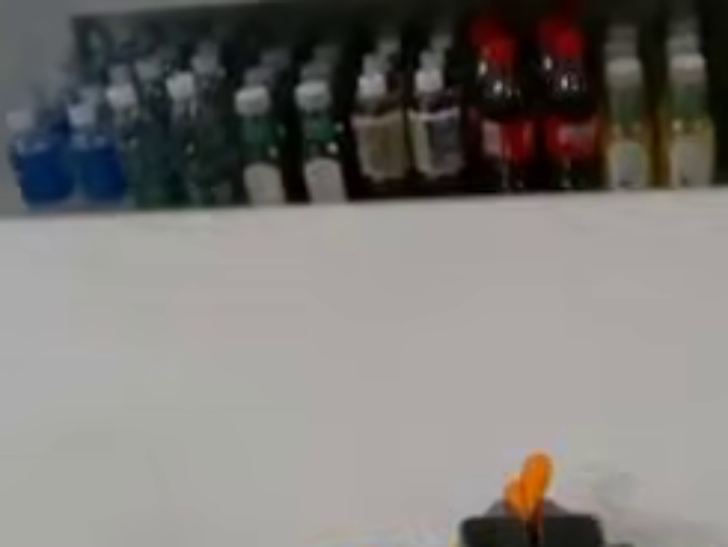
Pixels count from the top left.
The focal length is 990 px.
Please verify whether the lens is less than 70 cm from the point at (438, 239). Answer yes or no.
yes
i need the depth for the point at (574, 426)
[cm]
26.4 cm
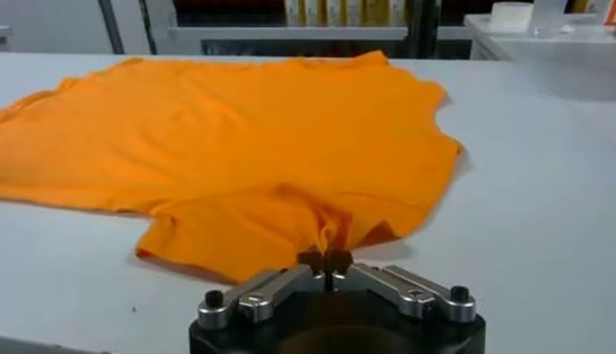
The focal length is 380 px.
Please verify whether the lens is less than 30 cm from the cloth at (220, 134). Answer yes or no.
no
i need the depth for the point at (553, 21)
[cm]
77.5 cm
